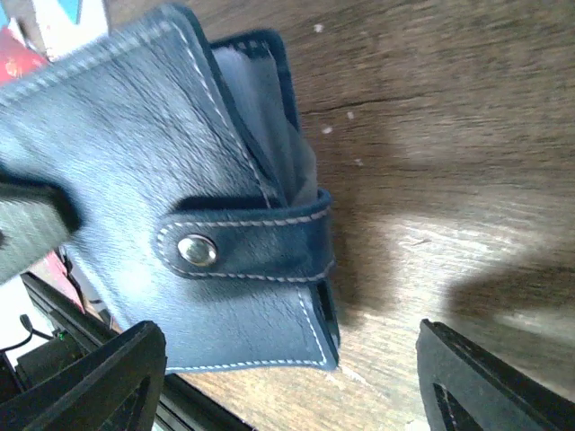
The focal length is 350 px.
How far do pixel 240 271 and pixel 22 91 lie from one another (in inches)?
2.63

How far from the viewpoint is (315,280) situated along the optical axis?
0.095 m

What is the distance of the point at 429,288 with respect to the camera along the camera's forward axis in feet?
0.327

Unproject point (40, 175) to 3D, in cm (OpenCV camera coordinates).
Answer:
(-6.6, -1.1, 9.4)

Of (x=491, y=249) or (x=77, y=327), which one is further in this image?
(x=77, y=327)

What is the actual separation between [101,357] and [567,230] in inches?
3.95

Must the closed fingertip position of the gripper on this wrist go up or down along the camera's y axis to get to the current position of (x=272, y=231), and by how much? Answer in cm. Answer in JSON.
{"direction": "up", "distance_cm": 3.0}

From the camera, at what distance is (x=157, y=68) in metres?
0.073

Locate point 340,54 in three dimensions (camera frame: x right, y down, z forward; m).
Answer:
(0.015, -0.043, 0.093)

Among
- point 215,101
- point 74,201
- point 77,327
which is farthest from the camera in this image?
point 77,327

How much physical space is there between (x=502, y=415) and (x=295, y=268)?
0.053 m

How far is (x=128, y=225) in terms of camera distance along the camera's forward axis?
0.321 feet

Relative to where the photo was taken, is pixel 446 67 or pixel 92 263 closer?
pixel 446 67

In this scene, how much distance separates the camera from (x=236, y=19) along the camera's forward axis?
0.367 ft

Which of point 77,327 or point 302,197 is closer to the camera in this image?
point 302,197

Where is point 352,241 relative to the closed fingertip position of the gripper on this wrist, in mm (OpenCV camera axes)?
(20, -26, 16)

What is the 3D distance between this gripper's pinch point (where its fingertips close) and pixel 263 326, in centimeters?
1.4

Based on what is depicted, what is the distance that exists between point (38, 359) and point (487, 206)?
527 mm

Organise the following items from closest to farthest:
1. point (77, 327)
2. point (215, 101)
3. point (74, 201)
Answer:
point (215, 101) → point (74, 201) → point (77, 327)

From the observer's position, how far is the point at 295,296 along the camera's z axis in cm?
9.8

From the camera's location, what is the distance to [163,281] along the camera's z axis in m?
0.107

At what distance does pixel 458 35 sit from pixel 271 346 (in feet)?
0.315

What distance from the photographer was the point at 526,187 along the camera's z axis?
0.075m

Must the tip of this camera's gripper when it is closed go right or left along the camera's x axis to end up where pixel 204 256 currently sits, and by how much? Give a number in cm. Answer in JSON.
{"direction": "left", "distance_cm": 2.3}

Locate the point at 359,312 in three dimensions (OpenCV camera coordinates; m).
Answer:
(0.025, 0.033, 0.120)

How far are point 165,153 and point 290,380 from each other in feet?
0.416

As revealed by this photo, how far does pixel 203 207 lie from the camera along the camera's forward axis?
90 millimetres
